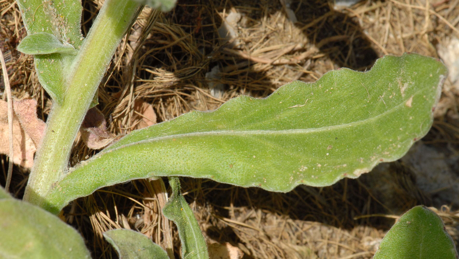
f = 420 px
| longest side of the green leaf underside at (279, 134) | 0.09 meters |
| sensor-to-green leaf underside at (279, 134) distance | 0.09 meters |
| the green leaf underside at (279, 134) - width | 0.02 meters |
